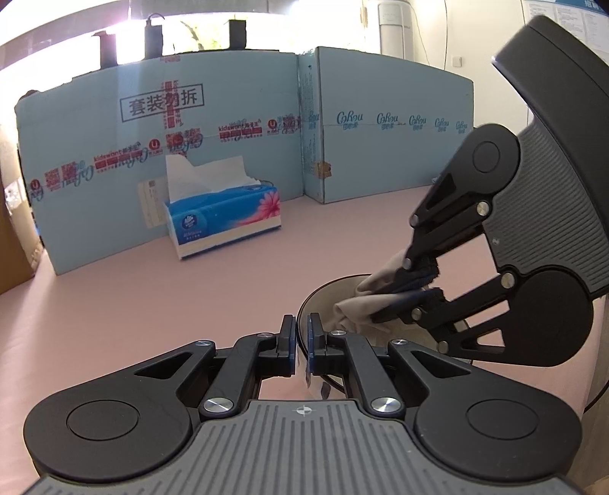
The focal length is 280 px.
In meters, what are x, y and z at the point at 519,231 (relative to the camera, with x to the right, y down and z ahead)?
(0.098, -0.011, 0.101)

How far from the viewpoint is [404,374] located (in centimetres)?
8.2

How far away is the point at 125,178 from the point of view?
1.127 ft

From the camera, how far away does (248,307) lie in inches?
10.41

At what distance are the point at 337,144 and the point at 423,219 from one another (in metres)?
0.34

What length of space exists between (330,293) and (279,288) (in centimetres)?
10.7

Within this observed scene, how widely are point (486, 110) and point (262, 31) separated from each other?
308.1cm

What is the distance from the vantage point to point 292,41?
3.07 m

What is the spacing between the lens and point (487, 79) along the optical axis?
4.852ft

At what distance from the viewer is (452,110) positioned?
0.54 metres

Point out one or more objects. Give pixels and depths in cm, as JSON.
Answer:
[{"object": "pink table", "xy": [152, 304], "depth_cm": 26.8}, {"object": "light blue cardboard wall", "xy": [228, 114], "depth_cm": 39.6}, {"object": "blue tissue box", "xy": [224, 221], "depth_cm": 35.3}]

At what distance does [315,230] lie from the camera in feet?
1.33

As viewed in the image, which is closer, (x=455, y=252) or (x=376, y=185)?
(x=455, y=252)

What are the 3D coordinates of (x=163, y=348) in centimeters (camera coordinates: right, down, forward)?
(-12.1, 8.0, 21.5)

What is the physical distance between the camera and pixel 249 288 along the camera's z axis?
0.29 metres

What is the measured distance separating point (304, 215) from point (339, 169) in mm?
107

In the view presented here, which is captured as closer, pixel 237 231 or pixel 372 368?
pixel 372 368

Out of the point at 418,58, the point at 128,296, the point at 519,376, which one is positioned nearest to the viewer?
the point at 519,376
